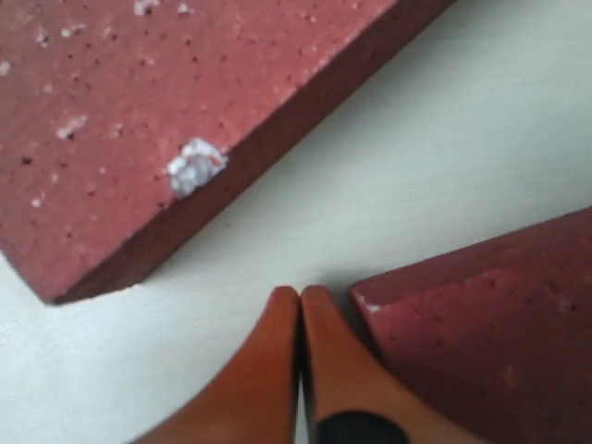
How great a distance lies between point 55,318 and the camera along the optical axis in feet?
0.443

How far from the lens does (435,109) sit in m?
0.144

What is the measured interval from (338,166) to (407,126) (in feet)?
0.084

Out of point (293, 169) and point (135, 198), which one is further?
point (293, 169)

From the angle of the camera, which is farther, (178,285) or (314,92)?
(178,285)

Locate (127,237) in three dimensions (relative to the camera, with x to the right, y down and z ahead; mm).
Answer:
(-33, 7, 89)

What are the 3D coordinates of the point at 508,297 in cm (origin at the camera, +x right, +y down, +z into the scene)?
(4.7, 2.1, 10.0)

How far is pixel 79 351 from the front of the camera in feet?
0.440

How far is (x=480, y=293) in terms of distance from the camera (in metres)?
0.101

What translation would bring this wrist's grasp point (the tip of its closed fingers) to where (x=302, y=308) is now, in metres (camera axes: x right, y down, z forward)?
(0.000, -0.007, -0.015)

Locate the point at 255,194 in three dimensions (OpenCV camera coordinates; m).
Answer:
(-0.012, -0.002, 0.140)

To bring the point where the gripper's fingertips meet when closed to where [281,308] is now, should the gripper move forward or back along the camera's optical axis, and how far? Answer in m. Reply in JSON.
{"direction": "back", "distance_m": 0.019}

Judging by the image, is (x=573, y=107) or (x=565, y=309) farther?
(x=573, y=107)

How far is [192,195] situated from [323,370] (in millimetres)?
45

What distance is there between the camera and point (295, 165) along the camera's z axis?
5.56 inches

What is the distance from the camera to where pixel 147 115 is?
0.301 ft

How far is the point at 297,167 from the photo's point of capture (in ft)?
0.463

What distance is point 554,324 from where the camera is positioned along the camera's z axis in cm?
10.0

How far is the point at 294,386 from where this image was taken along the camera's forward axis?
0.290 ft

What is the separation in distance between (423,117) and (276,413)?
0.106 meters

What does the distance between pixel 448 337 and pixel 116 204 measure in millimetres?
75

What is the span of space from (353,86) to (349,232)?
4.4 centimetres

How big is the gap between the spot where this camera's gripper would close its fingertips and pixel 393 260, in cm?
3.7

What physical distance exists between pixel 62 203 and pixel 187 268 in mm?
53

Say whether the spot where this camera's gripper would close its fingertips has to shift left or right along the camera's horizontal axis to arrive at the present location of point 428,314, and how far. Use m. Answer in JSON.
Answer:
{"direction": "right", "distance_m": 0.028}
